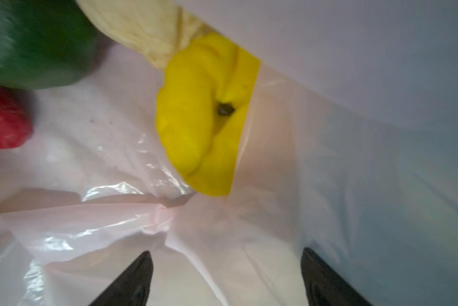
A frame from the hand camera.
which one's farther from the fingertips, the dark green fruit at (x=29, y=39) or the cream-white fruit at (x=145, y=34)?

dark green fruit

The yellow fruit at (x=201, y=114) vs. the plastic bag at (x=108, y=225): which is closer to the gripper fingertips?

yellow fruit

